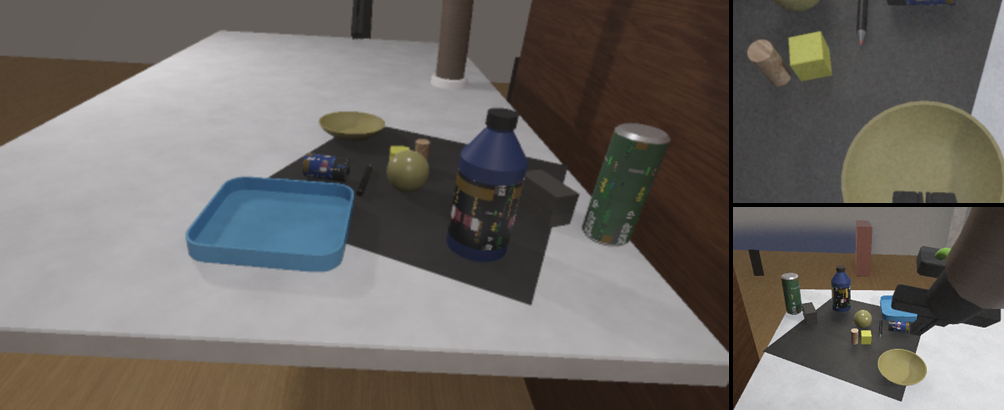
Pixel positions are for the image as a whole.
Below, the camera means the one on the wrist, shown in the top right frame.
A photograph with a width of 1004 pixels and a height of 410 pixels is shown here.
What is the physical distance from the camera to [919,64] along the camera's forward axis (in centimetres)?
32.1

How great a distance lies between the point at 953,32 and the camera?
32.9 centimetres

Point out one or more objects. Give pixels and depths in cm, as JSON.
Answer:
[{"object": "bowl", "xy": [923, 163], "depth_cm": 27.8}, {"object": "cylinder", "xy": [769, 62], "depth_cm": 30.5}, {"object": "pen", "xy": [862, 0], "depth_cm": 35.0}, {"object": "block", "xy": [809, 56], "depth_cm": 31.0}]

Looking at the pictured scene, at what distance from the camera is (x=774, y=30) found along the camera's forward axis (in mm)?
364

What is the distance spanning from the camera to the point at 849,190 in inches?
10.30

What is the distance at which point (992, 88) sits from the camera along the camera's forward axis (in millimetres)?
300

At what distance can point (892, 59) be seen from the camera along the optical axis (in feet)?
1.076

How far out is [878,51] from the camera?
33.4 centimetres

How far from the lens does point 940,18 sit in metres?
0.338
